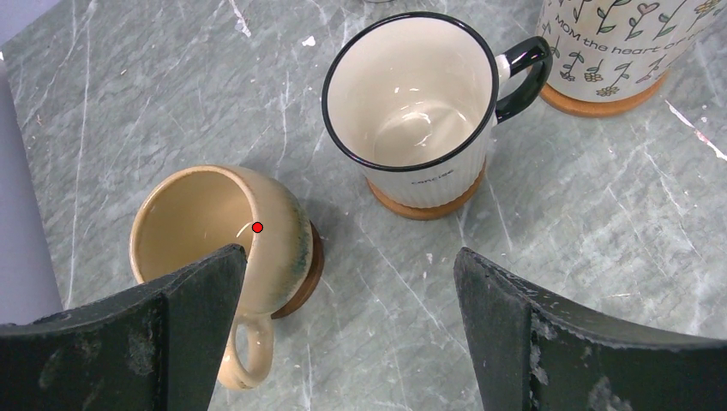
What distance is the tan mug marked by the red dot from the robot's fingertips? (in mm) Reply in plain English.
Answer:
The gap is 72 mm.
